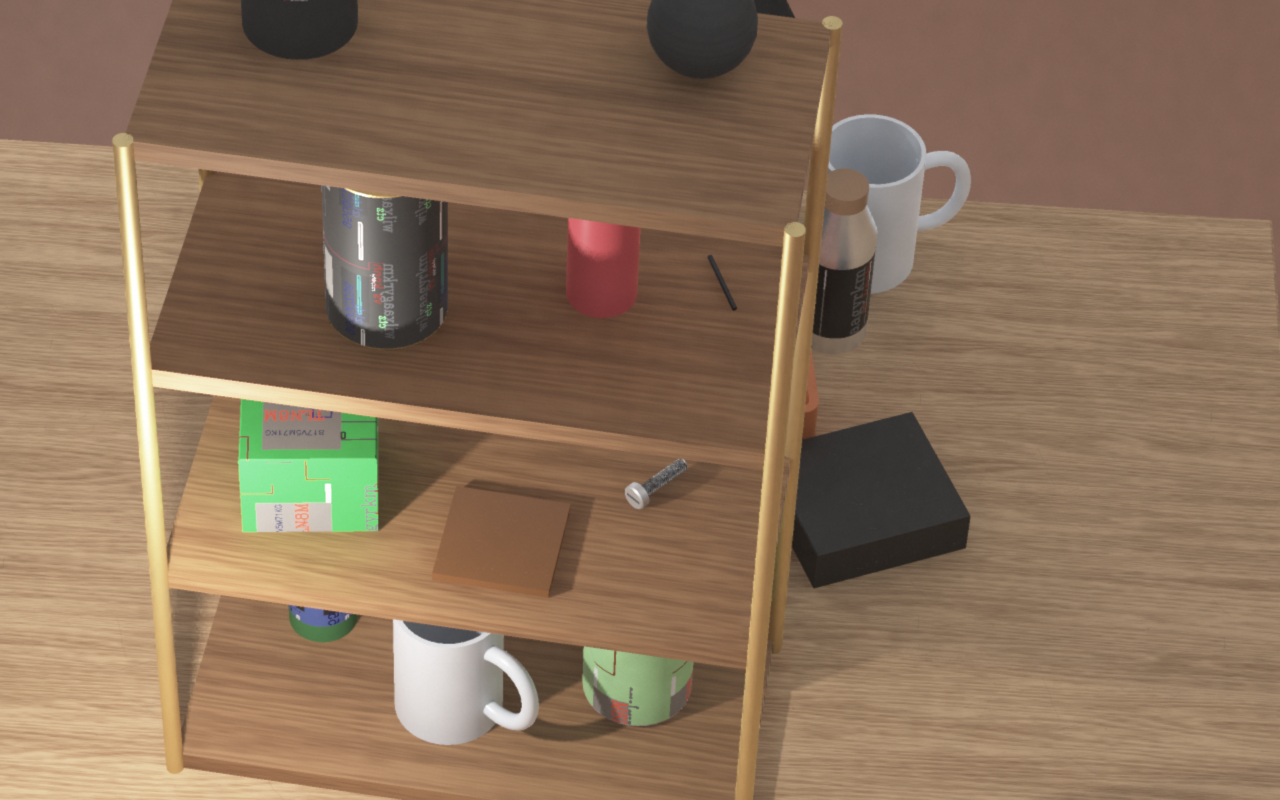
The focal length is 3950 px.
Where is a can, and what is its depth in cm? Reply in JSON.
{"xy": [384, 266], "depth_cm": 206.6}
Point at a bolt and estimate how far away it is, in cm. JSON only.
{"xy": [654, 483], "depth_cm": 226.8}
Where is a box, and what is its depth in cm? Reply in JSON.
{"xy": [873, 501], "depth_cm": 247.5}
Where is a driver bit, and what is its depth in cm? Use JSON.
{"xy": [722, 282], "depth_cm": 215.7}
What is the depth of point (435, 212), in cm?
205.6
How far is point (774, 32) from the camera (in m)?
2.052
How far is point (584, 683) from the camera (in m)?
2.378
